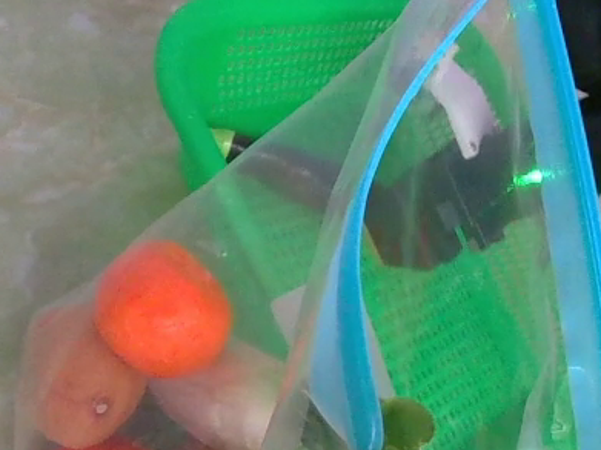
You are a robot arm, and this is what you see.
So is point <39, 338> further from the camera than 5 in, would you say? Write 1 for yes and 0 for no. 1
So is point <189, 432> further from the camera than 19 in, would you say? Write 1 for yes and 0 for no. 0
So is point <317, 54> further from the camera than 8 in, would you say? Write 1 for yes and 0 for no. 1
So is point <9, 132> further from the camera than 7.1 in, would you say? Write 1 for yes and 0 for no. 1
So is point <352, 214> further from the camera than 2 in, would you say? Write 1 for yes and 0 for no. 1
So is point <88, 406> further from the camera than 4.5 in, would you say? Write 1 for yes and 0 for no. 1
